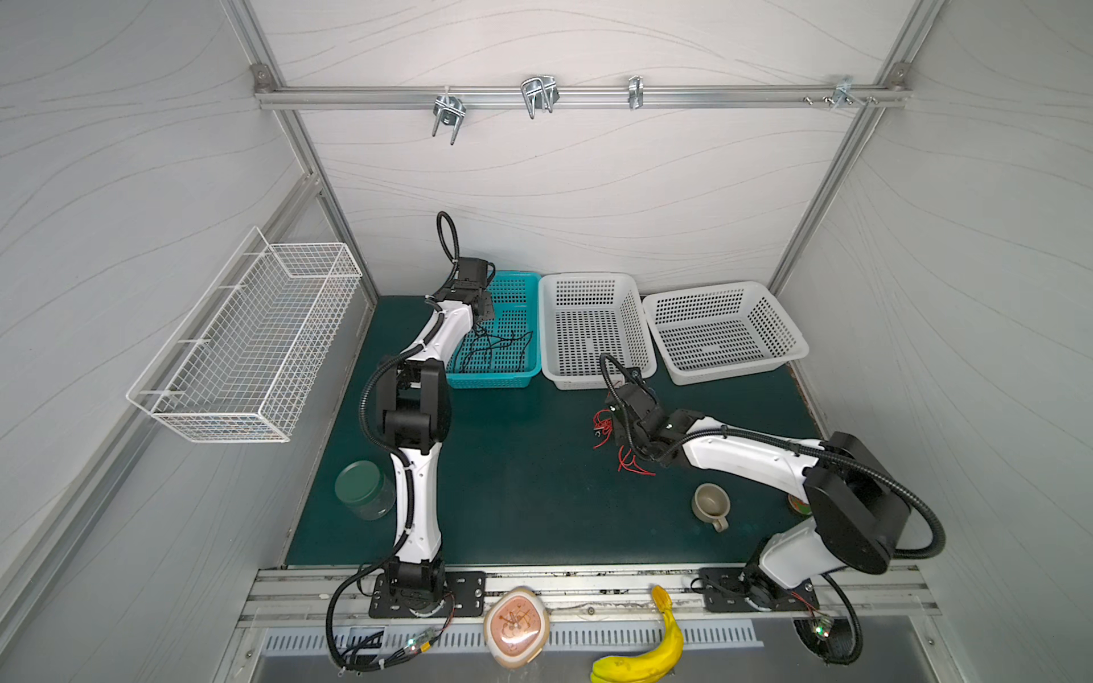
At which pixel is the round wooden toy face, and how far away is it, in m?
(518, 614), 0.708 m
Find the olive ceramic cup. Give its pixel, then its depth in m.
(711, 502), 0.855 m
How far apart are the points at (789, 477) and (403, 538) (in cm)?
54.9
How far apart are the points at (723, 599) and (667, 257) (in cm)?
82.3
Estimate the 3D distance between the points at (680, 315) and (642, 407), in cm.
45.1
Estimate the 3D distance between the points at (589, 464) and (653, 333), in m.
0.352
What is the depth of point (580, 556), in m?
0.796
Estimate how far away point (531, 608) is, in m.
0.712
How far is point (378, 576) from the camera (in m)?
0.765
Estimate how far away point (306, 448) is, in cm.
92.9
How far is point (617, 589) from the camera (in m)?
0.769
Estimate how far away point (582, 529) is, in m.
0.830
